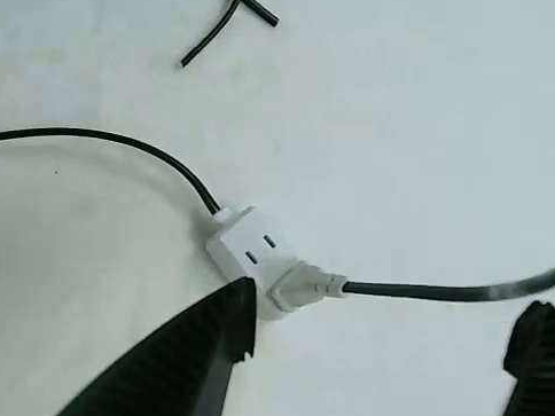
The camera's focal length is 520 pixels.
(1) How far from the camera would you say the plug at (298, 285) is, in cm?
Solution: approx. 23.2 centimetres
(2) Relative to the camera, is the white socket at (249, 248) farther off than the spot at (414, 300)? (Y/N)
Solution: N
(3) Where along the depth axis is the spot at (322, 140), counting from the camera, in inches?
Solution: approx. 11.3 inches
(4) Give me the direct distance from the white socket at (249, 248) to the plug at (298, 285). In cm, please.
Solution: approx. 3.0 centimetres
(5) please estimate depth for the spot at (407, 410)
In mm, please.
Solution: approx. 262 millimetres
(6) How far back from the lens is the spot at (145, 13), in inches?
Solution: approx. 10.6 inches
